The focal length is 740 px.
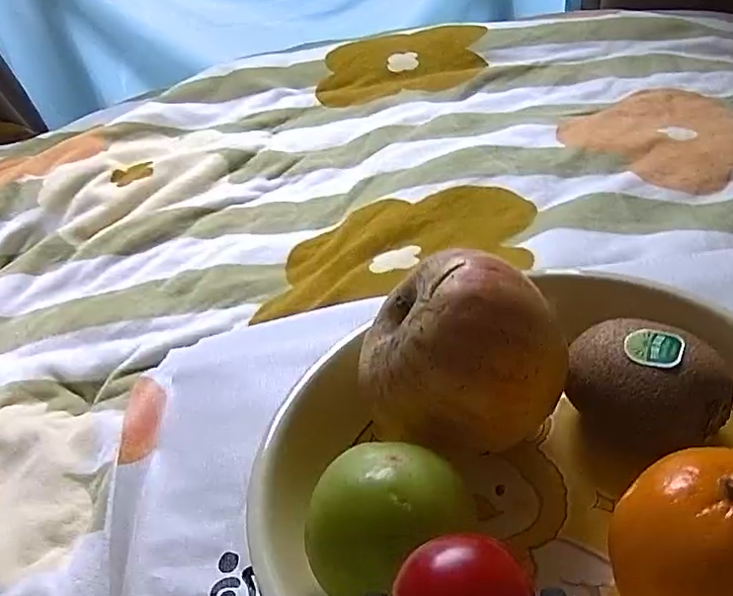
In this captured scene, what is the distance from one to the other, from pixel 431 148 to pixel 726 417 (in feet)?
2.266

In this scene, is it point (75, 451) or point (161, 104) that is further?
point (161, 104)

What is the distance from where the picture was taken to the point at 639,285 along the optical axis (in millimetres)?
276

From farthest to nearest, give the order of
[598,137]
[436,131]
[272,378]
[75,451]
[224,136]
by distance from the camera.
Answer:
1. [224,136]
2. [436,131]
3. [598,137]
4. [75,451]
5. [272,378]

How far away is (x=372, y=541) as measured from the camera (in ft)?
0.628

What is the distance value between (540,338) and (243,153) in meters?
0.819

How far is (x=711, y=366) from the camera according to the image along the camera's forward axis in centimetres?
22.9

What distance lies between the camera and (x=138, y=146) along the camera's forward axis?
3.408 ft

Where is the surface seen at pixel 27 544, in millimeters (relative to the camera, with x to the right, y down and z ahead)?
(-270, 176, 507)

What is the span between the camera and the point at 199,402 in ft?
1.051

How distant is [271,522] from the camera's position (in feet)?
0.718

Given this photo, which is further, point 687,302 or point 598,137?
point 598,137

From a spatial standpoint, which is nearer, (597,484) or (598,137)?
(597,484)

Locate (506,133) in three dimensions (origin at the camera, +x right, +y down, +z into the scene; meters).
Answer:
(0.165, -0.204, 0.879)

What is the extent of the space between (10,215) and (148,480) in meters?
0.801

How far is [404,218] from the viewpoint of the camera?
29.53 inches

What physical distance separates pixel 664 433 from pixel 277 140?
0.852m

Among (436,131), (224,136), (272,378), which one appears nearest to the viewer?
(272,378)

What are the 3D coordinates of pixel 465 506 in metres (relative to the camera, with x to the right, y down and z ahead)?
(0.028, 0.059, 0.202)

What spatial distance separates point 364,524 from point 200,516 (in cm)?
9.9

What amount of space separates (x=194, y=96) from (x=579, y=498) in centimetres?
107.5

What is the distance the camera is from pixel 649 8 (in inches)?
53.51

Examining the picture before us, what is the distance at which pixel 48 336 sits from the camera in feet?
2.447
